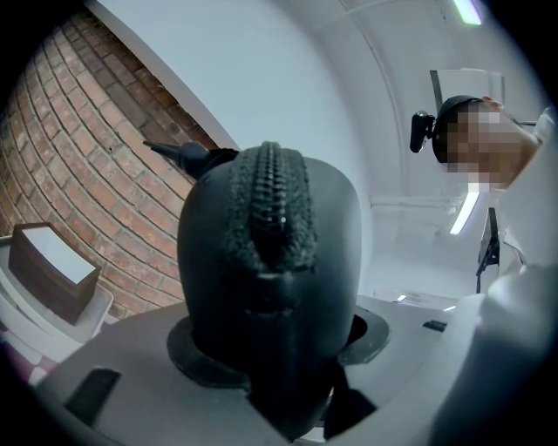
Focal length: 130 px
Tell me if point (x=380, y=171) is beyond 3 metres from the camera. Write 1 for yes and 0 for no.
=> 0
How far does the camera sit from point (x=289, y=111), in metres?
=> 0.449 metres
Next, the distance between point (x=289, y=111) and point (x=392, y=208). (in metres)
=> 2.044 metres
Estimate depth: point (x=175, y=184). (in metres)
=> 0.346 metres
Point (x=159, y=233) and point (x=392, y=208): which of them is farther from the lens?
=> point (x=392, y=208)
